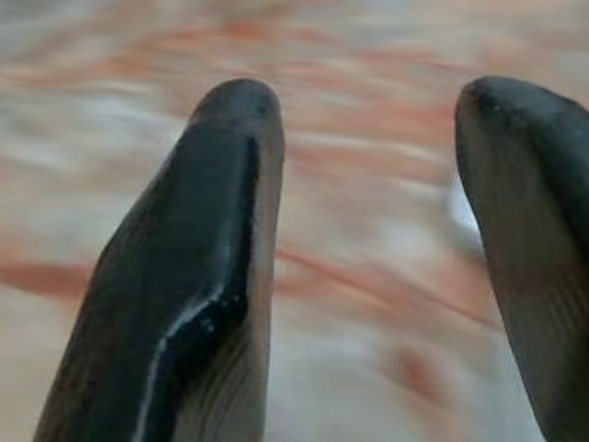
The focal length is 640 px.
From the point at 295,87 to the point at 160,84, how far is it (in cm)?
8.2

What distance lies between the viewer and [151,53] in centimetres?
40.5

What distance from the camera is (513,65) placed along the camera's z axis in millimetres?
347

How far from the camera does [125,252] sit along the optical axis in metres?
0.064

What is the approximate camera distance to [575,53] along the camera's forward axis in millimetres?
360

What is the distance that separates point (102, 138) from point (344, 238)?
0.154 metres

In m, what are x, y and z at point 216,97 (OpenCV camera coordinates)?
(-0.011, -0.017, 0.086)

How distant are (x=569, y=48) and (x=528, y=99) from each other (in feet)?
1.078

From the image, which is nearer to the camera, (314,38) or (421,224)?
(421,224)

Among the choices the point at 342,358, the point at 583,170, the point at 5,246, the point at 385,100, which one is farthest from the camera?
the point at 385,100

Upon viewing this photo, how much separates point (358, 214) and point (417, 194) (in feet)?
0.092

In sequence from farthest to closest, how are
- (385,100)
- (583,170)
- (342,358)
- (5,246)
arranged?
(385,100), (5,246), (342,358), (583,170)

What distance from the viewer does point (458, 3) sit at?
44.2 cm

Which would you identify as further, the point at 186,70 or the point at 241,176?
the point at 186,70

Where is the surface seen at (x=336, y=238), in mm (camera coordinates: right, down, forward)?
(15, 6, 233)

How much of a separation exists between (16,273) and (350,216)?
0.409 feet

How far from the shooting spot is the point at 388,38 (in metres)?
0.395

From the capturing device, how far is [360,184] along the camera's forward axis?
26.2 cm

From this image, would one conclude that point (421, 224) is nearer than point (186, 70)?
Yes

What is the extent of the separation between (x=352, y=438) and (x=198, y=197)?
0.117 m

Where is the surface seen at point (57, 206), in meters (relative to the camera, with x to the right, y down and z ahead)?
(-0.101, -0.006, 0.269)

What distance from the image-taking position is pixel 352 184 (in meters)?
0.263

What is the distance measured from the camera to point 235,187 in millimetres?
65
